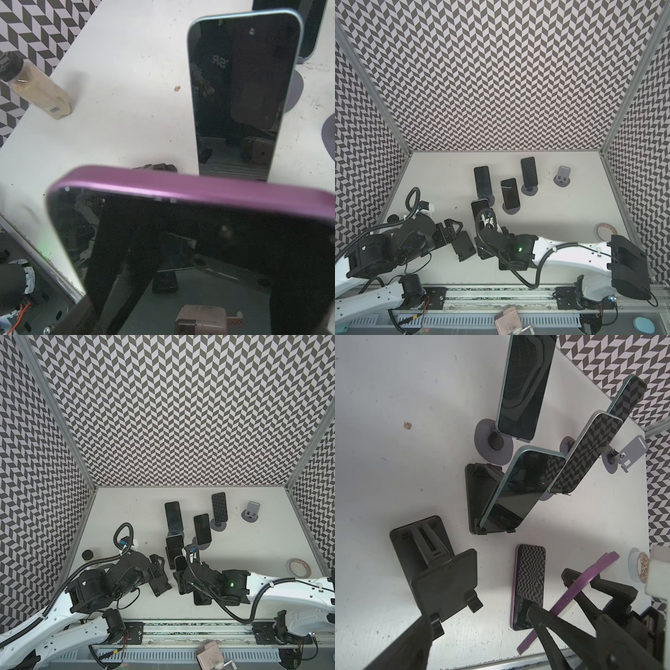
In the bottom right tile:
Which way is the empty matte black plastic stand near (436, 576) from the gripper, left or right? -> Left
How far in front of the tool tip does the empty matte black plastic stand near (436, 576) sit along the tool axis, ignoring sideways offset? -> 8 cm
